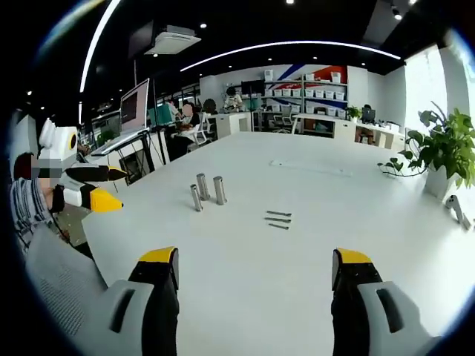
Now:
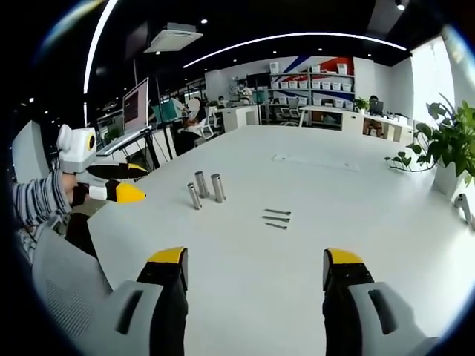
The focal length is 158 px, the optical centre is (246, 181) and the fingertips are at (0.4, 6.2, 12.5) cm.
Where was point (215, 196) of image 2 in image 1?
[216, 198]
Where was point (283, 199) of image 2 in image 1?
[283, 201]
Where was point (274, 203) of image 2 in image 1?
[274, 205]
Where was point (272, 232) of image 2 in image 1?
[274, 233]
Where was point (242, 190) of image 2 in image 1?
[242, 194]
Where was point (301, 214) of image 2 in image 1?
[301, 216]
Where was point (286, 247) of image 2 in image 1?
[287, 247]
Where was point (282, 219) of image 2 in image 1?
[283, 220]
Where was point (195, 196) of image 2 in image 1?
[197, 198]
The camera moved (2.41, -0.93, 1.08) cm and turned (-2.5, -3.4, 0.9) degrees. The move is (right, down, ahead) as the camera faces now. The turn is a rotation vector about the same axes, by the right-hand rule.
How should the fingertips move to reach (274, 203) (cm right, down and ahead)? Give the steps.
In image 1: (274, 205)
Lens distortion: small
Without the rotation = (274, 205) rotated by (2.5, 3.4, -0.9) degrees = (284, 198)
Disparity in x = 284 - 274 = 10 px
Pixels from centre = 284 - 246 = 38 px
Depth = (focal length * move right - pixels from centre * move ahead) / disparity = (158 * 2.41 - 38 * 1.08) / 10 = (380.78 - 41.04) / 10 = 339.74 / 10 = 34.0 cm
Right of the camera ≈ 6.0 cm
Down from the camera ≈ 4.9 cm
From the fingertips = (right, down, depth) - fingertips = (6.0, 4.9, 34.0) - (0.4, 6.2, 12.5) = (5.6, -1.3, 21.5) cm
If I closed now, would that point be between the fingertips? no
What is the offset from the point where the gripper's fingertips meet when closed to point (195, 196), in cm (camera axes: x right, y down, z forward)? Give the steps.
In image 1: (197, 198)
Lens distortion: too large to triangulate
Depth ≈ 32.5 cm
Right of the camera ≈ -11.1 cm
Down from the camera ≈ 3.3 cm
From the fingertips = (right, down, depth) - fingertips = (-11.1, 3.3, 32.5) - (0.4, 6.2, 12.5) = (-11.5, -2.9, 20.0) cm
If I closed now, would that point be between the fingertips? no
